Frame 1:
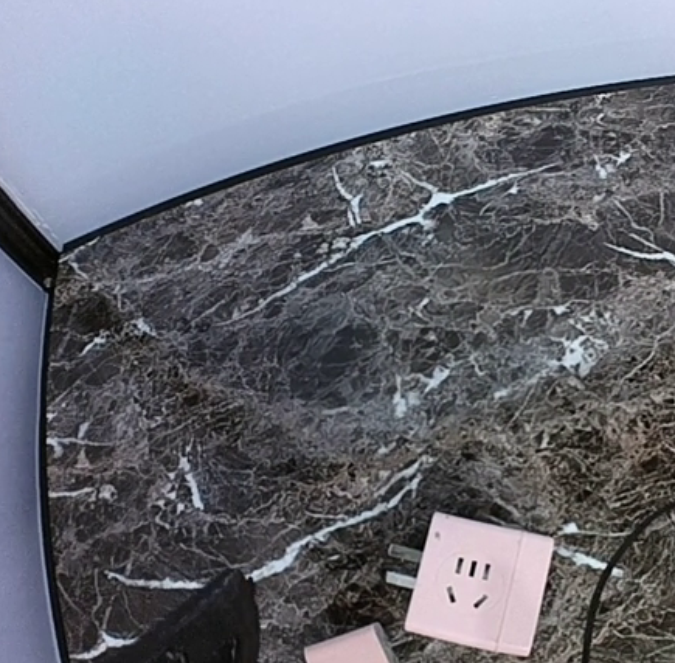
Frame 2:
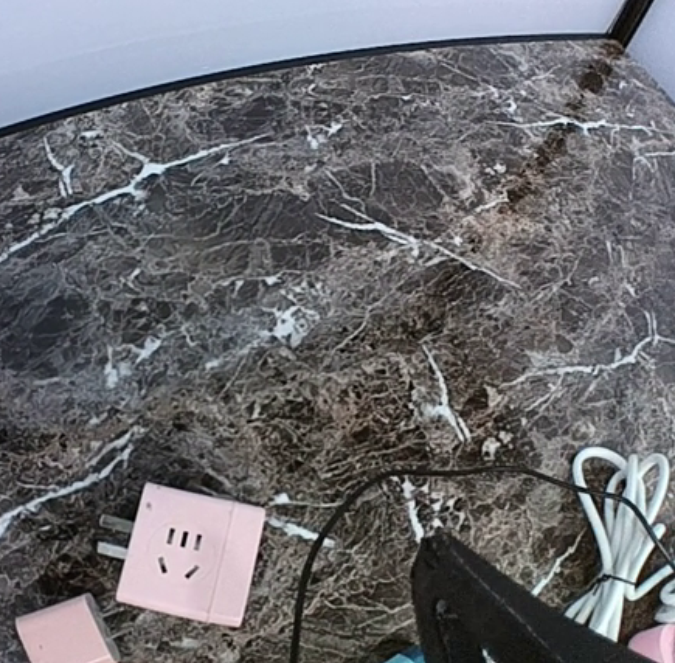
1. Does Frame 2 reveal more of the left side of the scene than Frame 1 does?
No
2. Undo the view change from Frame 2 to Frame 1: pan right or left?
Right
